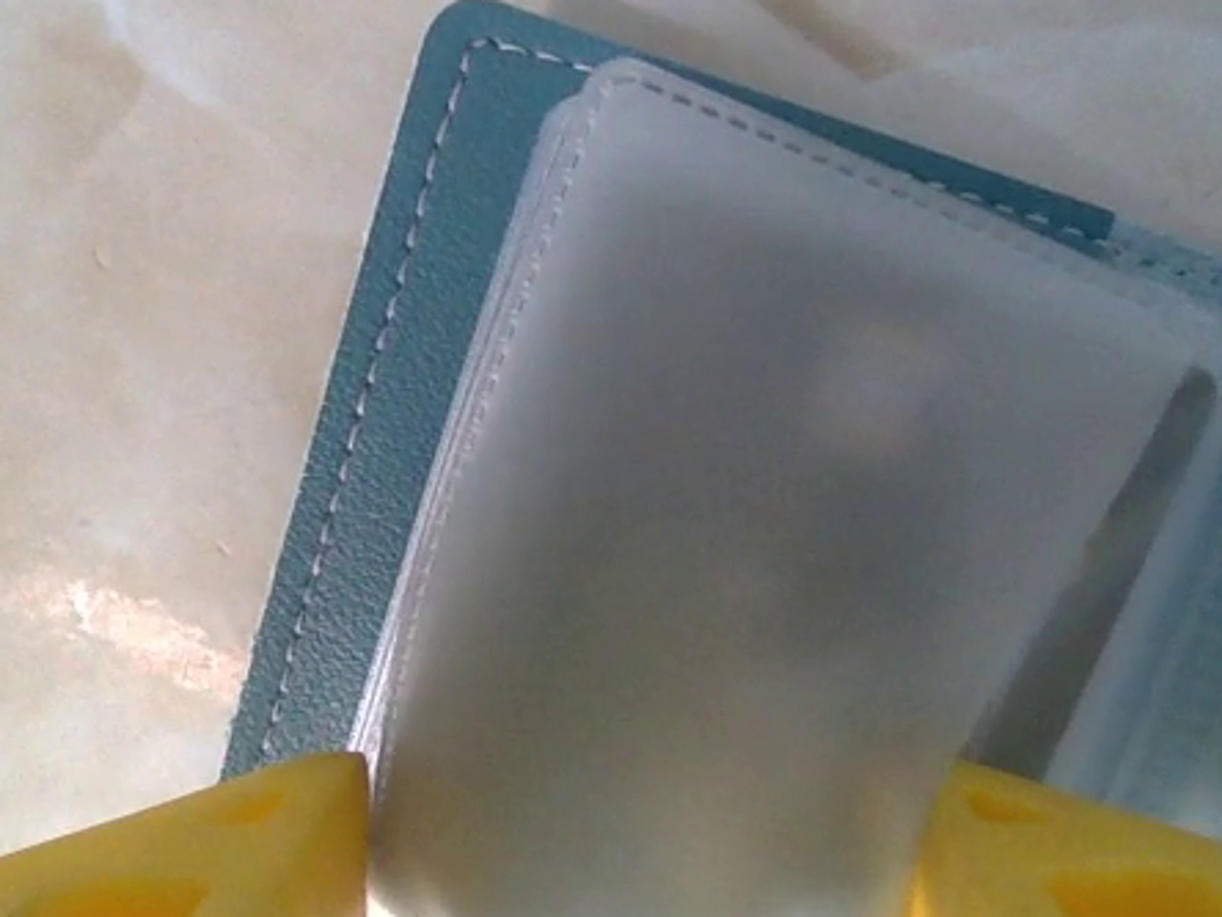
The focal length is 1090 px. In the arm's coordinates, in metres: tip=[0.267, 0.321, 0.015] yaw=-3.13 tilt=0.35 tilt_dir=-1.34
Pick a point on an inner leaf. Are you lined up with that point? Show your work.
Inner leaf: pixel (755, 637)
Where the gripper would land: (624, 809)
Gap right in the picture ≈ 0.010 m
Gap up in the picture ≈ 0.019 m
Picture right, in the arm's axes = (cos(yaw), sin(yaw)) = (cos(-3.13), sin(-3.13)) = (-1.000, -0.012)
Picture up, in the arm's axes = (-sin(yaw), cos(yaw)) = (0.012, -1.000)
Move = gap right × picture right + gap up × picture up = 0.010 × (-1.000, -0.012) + 0.019 × (0.012, -1.000) = (-0.010, -0.019) m
Target = tip + move = (0.267, 0.321) + (-0.010, -0.019) = (0.257, 0.302) m
Length of the move = √((-0.010)² + (-0.019)²) = 0.021 m
Lined up (within 0.02 m)? 0.021 ≥ 0.02, so no
